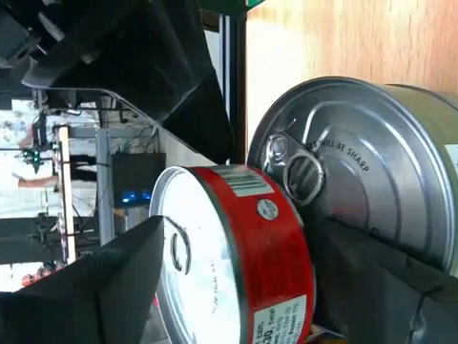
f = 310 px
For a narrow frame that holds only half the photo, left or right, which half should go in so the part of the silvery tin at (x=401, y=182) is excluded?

left

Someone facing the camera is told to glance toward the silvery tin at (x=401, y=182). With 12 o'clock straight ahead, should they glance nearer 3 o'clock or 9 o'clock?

9 o'clock

